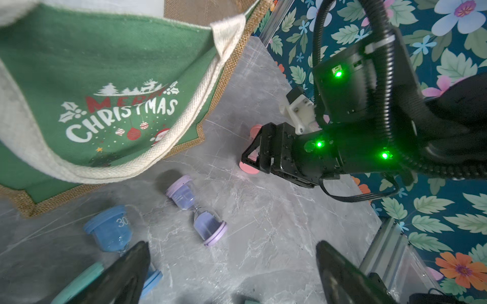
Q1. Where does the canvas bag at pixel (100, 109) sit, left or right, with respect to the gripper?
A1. left

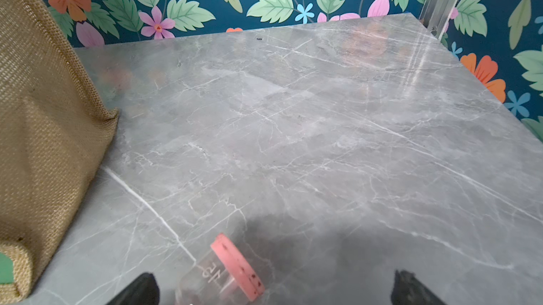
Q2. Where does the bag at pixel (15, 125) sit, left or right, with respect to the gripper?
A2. left

